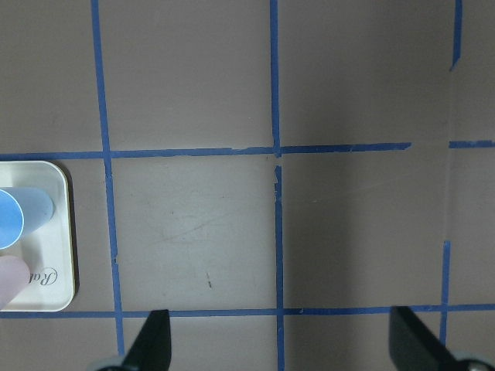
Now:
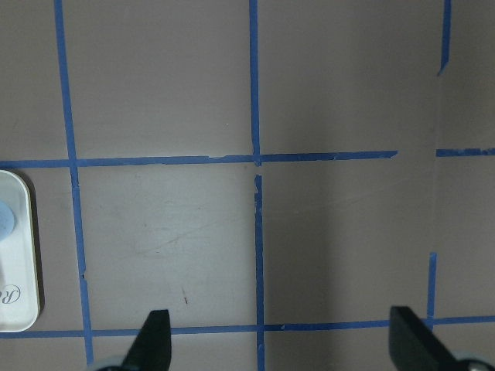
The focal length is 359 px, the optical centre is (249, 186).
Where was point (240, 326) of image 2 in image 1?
[261, 310]
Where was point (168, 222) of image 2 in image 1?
[193, 210]
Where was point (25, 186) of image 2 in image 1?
[63, 176]
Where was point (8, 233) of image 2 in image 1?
[48, 219]
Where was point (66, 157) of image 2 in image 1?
[100, 149]
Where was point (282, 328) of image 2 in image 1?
[301, 312]
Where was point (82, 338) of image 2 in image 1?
[113, 319]
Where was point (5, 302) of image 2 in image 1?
[43, 284]
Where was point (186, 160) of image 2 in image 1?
[210, 152]
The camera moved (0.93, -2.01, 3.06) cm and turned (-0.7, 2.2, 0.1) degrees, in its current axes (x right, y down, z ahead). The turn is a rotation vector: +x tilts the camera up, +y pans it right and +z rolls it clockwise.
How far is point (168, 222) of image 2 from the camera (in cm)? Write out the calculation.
Match in image 1: (193, 210)
Lens distortion: small
Without the rotation = (193, 210) rotated by (0.7, -2.2, -0.1) degrees = (179, 206)
Parallax in y = 206 - 222 = -16 px
Pixels from centre = 206 - 186 = 20 px
Depth = (focal length × move down - pixels from centre × move ahead) / parallax = (359 × (-2.01) - 20 × 3.06) / (-16) = (-721.59 - 61.2) / (-16) = -782.79 / (-16) = 48.9 cm
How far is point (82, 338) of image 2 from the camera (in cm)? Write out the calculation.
Match in image 1: (113, 319)
Lens distortion: small
Without the rotation = (113, 319) rotated by (0.7, -2.2, -0.1) degrees = (98, 316)
Parallax in y = 316 - 338 = -22 px
Pixels from centre = 316 - 186 = 130 px
Depth = (focal length × move down - pixels from centre × move ahead) / parallax = (359 × (-2.01) - 130 × 3.06) / (-22) = (-721.59 - 397.8) / (-22) = -1119.39 / (-22) = 50.9 cm
